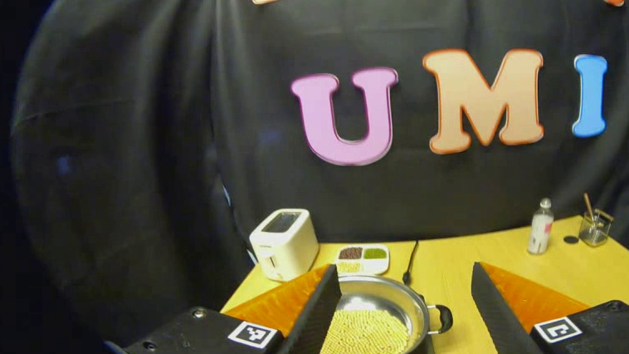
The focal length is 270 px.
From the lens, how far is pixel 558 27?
379 mm

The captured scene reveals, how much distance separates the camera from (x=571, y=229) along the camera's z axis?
0.517 meters

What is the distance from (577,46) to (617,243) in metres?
0.696

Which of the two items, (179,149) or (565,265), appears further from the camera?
(179,149)

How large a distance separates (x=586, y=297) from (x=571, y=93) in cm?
64.3

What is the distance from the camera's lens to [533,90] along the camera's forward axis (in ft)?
1.586

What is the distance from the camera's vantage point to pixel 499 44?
18.68 inches

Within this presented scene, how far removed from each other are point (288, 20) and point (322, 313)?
781 millimetres

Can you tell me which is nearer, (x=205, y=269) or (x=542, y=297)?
(x=542, y=297)

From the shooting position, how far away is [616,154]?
0.424 meters

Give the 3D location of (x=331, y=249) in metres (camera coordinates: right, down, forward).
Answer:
(0.042, 0.255, 0.803)

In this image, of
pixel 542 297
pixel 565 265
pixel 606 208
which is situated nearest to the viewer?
pixel 542 297

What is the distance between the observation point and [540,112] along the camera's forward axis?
1.648 ft

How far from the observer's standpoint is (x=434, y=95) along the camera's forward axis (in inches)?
23.16

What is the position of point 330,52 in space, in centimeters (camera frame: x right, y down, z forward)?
(2.3, -36.8, 63.5)

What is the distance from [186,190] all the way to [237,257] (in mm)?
328

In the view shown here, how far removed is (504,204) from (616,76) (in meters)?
0.648

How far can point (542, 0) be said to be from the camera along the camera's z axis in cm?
36.4

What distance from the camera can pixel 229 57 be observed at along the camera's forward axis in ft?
2.408

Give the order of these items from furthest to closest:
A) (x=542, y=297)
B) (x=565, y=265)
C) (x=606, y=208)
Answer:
(x=606, y=208)
(x=565, y=265)
(x=542, y=297)

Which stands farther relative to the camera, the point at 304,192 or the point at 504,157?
the point at 304,192

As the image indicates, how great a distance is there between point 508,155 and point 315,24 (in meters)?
0.685

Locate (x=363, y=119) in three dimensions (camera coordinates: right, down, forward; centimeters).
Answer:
(12.4, -17.2, 67.2)
